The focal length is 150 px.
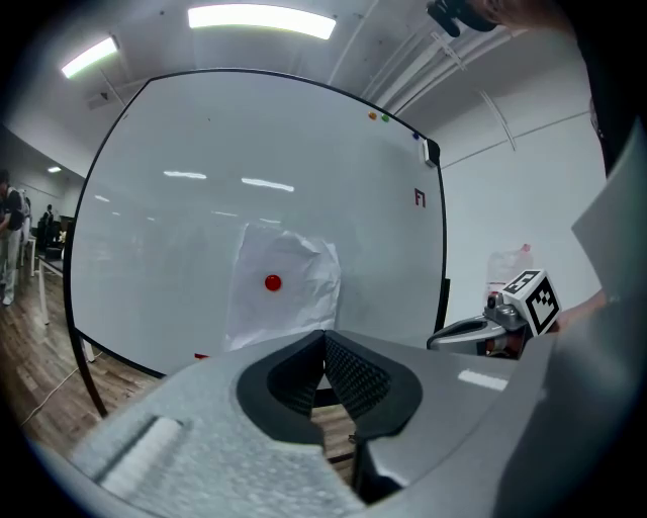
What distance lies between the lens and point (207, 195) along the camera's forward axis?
0.255 meters

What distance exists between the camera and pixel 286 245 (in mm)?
293

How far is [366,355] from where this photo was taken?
0.065 metres

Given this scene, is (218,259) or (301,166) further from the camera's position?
(301,166)

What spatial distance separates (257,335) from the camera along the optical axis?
0.879 feet

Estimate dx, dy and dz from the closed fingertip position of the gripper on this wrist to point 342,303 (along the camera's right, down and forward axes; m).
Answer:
(0.033, 0.049, 0.222)

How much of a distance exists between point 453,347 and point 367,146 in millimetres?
501

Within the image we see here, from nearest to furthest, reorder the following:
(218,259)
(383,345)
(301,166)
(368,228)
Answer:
(383,345) < (218,259) < (301,166) < (368,228)

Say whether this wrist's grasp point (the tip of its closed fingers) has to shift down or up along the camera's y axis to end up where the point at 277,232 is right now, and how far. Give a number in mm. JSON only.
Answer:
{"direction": "up", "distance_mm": 104}

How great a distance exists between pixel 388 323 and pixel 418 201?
14.99 inches

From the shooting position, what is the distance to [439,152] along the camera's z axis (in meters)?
0.455

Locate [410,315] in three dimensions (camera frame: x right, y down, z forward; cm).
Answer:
(25.6, 17.0, 39.8)

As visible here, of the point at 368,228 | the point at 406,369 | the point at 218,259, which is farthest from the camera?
the point at 368,228

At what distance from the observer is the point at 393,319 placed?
376 millimetres

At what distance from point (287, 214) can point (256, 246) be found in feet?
0.295

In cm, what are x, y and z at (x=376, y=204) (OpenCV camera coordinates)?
(13.7, -13.7, 37.4)

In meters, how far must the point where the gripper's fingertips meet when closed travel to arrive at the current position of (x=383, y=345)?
0.043

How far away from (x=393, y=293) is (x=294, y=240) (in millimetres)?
288

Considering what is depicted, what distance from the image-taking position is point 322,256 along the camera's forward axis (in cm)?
30.7

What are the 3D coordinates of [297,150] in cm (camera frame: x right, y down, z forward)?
(-6.2, -25.4, 31.5)

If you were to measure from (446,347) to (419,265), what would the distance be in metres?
0.304

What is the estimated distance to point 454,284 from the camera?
0.916 meters

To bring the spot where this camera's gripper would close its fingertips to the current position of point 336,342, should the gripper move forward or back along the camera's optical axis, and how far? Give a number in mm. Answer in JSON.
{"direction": "back", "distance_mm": 25}

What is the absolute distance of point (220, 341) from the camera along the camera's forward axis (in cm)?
25.0

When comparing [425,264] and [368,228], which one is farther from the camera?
[425,264]

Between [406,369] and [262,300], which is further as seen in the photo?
[262,300]

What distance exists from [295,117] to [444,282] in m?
0.691
